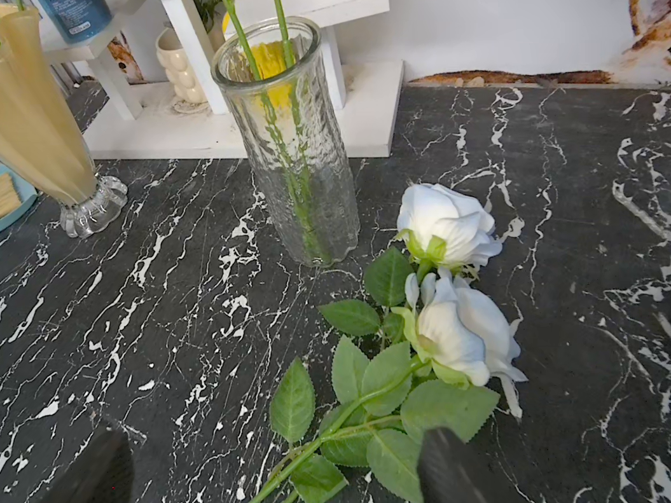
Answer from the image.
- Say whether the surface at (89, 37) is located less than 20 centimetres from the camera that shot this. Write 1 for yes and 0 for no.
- 0
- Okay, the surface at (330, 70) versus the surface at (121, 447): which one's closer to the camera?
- the surface at (121, 447)
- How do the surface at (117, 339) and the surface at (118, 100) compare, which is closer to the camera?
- the surface at (117, 339)
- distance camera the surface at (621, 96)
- about 45.8 centimetres
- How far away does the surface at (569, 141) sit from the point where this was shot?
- about 44.0 centimetres
